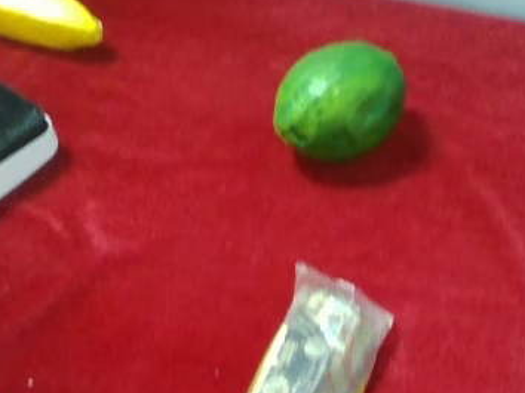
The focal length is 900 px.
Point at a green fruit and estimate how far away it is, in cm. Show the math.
Position in the image: (341, 95)
Opposite edges: (311, 157), (368, 43)
Apparent size = √((368 - 311)² + (157 - 43)²) = 127 px
True size ≈ 7.6 cm
Depth = focal length × true size / apparent size = 900 × 7.6 / 127 = 53.9 cm
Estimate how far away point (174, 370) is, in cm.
45.1
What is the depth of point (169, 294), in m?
0.482
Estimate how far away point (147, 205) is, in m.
0.524
